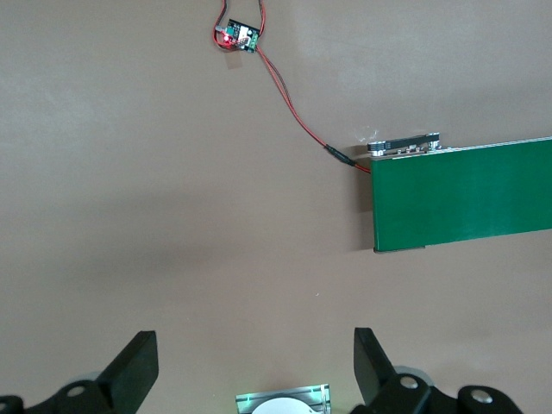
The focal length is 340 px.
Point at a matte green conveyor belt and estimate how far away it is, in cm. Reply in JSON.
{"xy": [443, 196], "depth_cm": 52.1}
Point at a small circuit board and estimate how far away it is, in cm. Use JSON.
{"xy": [240, 34], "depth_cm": 50.4}
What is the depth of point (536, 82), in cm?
55.1
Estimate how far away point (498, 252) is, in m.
0.629
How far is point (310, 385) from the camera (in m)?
0.691
